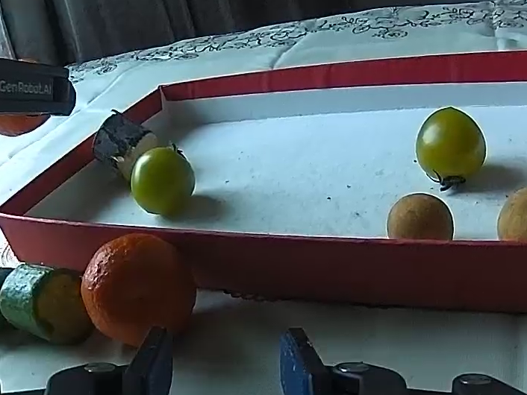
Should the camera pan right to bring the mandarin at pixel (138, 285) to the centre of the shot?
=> No.
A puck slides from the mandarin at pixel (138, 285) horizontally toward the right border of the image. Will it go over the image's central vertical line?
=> Yes.
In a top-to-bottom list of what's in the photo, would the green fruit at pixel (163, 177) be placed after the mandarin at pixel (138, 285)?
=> No.
